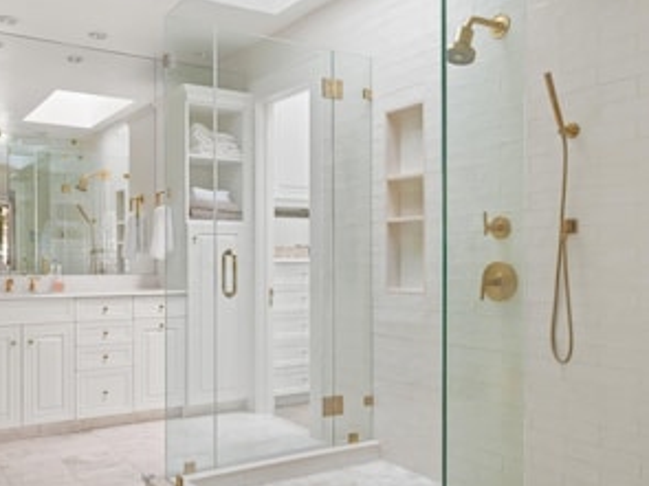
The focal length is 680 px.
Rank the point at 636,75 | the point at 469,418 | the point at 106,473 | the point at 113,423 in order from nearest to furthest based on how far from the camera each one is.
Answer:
the point at 469,418, the point at 636,75, the point at 106,473, the point at 113,423

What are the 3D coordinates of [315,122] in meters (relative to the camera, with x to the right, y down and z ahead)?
(-0.05, -0.62, 3.52)

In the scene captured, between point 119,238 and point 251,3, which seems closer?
point 251,3

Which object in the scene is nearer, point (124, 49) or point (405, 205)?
point (405, 205)

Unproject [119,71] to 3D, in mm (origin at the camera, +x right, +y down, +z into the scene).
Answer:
(-1439, -1194, 4693)

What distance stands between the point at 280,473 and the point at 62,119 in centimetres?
295

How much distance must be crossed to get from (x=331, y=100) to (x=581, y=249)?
1507mm

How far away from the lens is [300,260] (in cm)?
347

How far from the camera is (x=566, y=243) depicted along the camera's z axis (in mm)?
2711

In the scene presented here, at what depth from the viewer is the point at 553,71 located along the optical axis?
2740 millimetres

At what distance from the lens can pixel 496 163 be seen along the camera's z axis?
65.6 inches

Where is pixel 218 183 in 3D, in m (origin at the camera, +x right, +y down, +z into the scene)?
(-0.55, -0.30, 3.47)

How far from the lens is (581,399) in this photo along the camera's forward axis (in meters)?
2.64

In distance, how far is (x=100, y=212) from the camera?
466 centimetres

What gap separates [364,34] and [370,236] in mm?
1064

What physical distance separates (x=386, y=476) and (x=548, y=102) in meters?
1.85

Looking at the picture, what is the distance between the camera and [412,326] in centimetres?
336

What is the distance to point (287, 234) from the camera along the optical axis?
3.46 m

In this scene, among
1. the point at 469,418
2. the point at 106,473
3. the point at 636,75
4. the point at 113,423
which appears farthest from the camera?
the point at 113,423

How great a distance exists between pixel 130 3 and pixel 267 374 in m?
2.22

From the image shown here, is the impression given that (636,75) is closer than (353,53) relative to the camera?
Yes

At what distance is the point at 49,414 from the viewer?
410cm

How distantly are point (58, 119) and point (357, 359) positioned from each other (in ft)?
8.99
